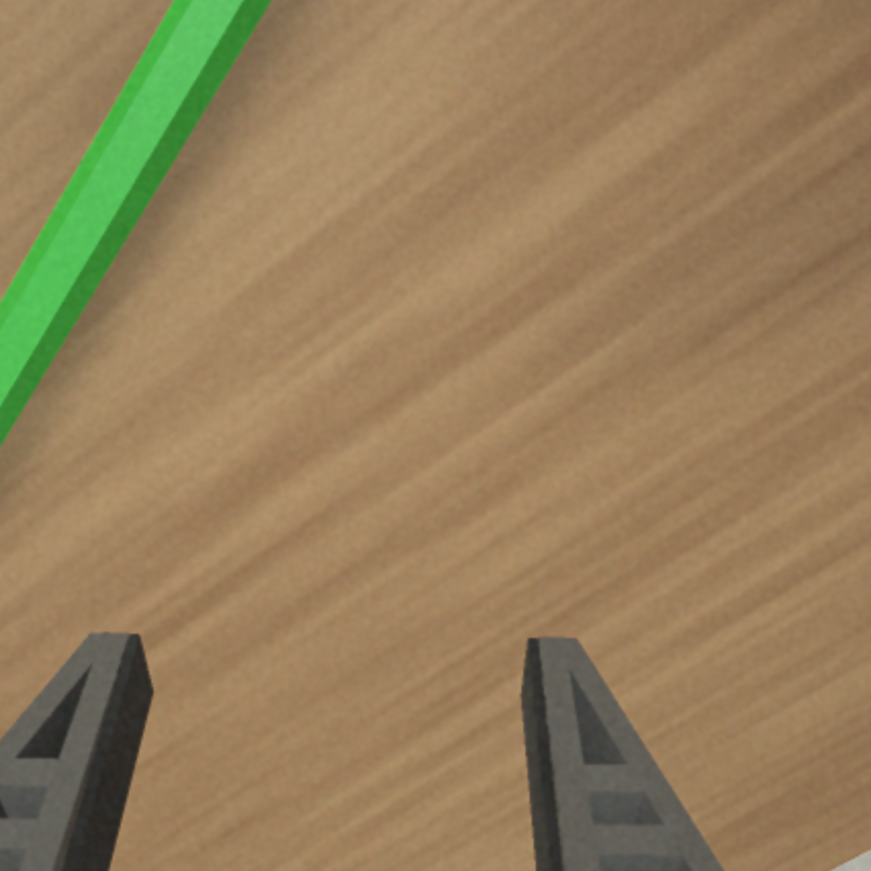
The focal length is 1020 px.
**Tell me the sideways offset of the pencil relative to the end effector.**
3.6 cm left

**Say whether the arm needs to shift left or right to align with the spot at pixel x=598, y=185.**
Right

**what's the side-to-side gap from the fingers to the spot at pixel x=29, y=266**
4.5 cm left

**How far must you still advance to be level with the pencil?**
4.4 cm

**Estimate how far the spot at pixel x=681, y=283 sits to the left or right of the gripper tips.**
5.1 cm right

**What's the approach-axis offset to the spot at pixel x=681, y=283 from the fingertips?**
5.2 cm

